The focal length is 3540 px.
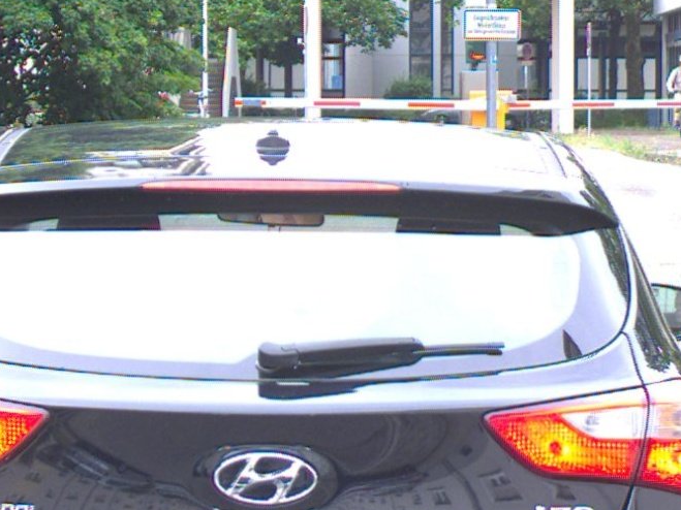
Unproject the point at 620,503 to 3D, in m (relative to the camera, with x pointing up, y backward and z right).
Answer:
(-0.41, -5.84, 0.46)

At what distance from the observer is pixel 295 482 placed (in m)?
5.62

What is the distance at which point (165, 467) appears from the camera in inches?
223

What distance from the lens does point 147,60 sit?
5642 centimetres

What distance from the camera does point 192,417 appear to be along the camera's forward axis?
18.6 ft

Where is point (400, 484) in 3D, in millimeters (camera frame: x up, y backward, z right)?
(-363, -5646, 95)

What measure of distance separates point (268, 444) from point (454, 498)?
312mm

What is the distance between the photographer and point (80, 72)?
60.8 metres

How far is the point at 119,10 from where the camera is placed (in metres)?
56.0

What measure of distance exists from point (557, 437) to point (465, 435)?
17 cm

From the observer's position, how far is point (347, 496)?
18.4ft

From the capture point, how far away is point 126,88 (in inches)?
2448

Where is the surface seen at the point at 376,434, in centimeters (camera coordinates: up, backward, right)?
(-29, -571, 6)

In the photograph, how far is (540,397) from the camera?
580cm
